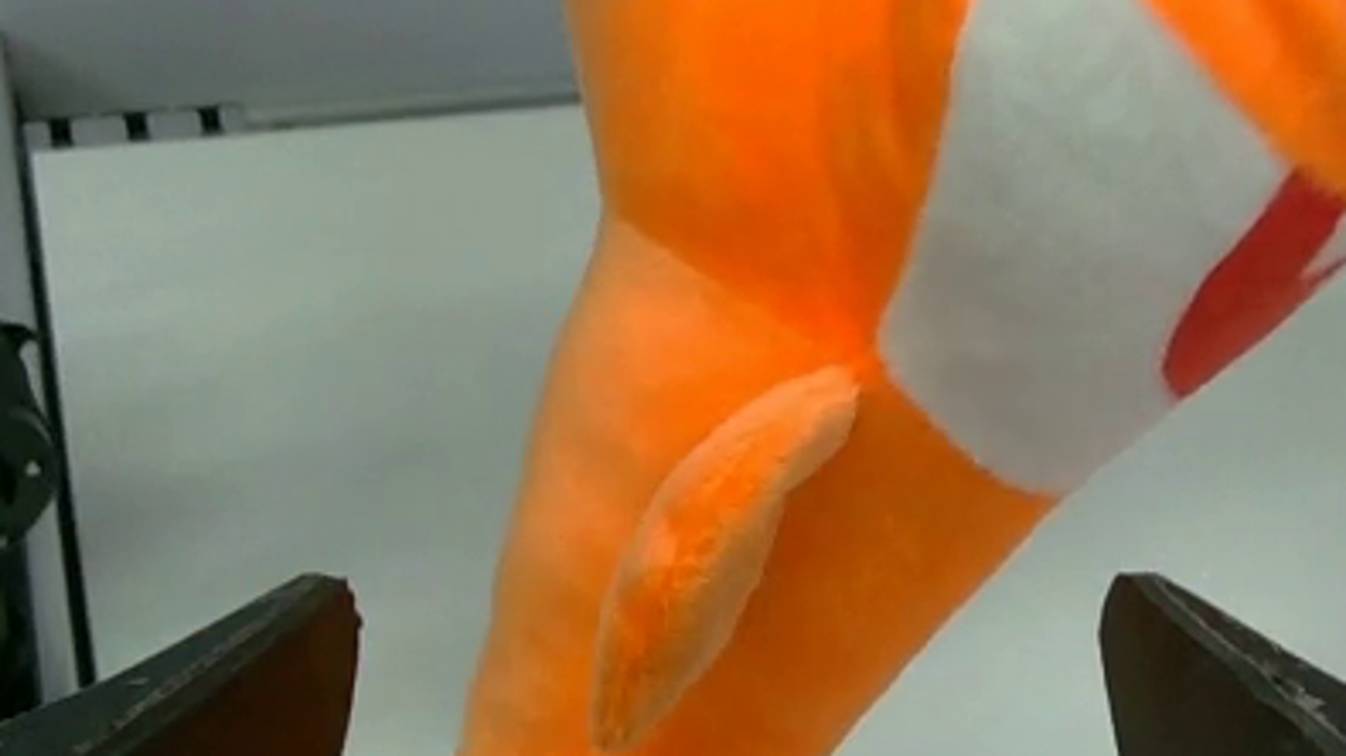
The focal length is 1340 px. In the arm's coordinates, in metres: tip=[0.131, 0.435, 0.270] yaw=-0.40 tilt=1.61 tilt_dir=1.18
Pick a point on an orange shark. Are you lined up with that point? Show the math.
Orange shark: pixel (1010, 73)
Spot straight below the gripper: (729, 604)
Error right in the image ≈ 0.013 m
Error up in the image ≈ 0.018 m
Image right, in the arm's axes = (cos(yaw), sin(yaw)) = (cos(-0.40), sin(-0.40)) = (0.921, -0.389)
Image up, in the arm's axes = (-sin(yaw), cos(yaw)) = (0.389, 0.921)
Move = error right × image right + error up × image up = 0.013 × (0.921, -0.389) + 0.018 × (0.389, 0.921) = (0.019, 0.012) m
New position = tip + move = (0.131, 0.435) + (0.019, 0.012) = (0.150, 0.447) m
Length of the move = √(0.019² + 0.012²) = 0.022 m
Lined up (within 0.02 m)? 0.022 ≥ 0.02, so no
